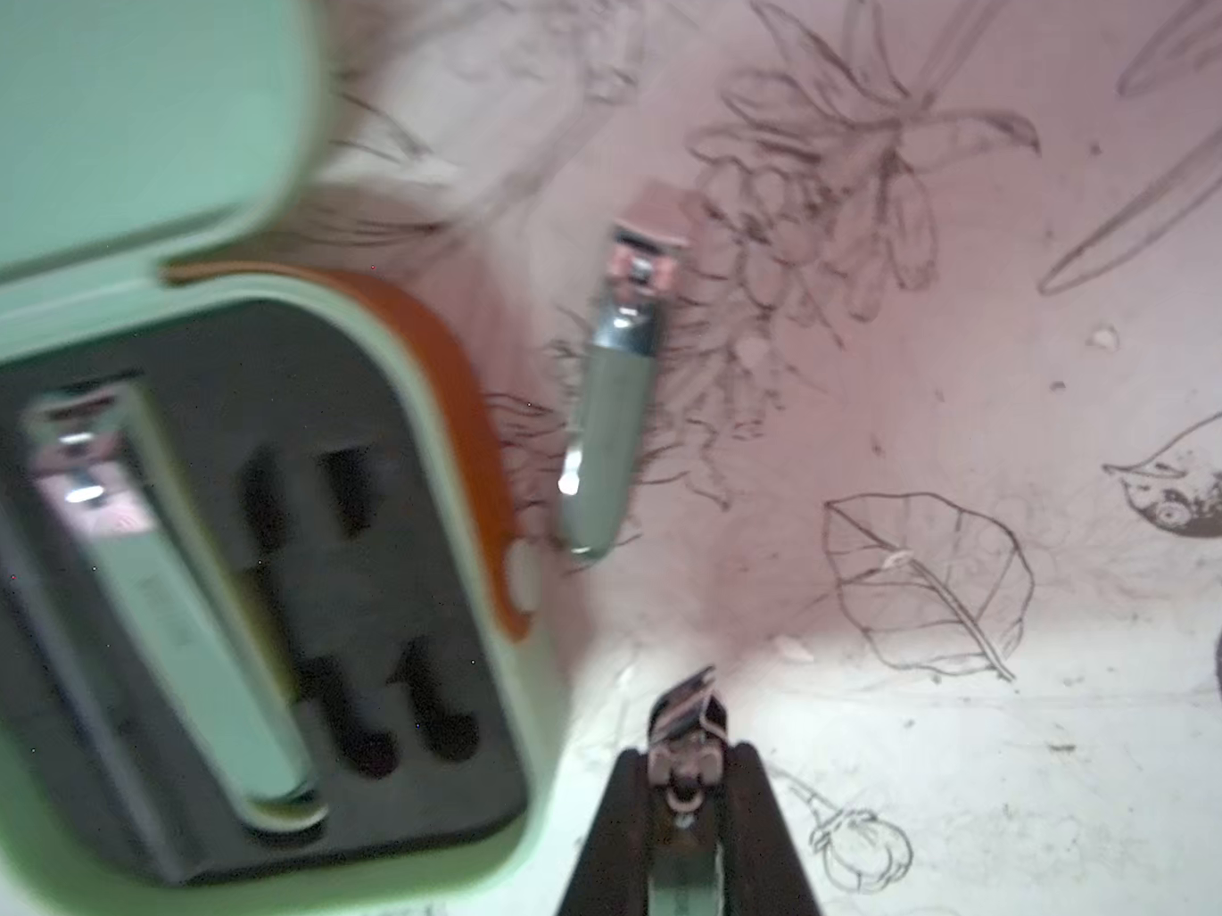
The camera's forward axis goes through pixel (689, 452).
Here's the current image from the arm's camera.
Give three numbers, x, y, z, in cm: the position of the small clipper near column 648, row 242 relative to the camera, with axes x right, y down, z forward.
(-0.6, -2.8, 9.2)
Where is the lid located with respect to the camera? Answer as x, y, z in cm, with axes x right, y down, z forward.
(-9.6, -5.1, 9.5)
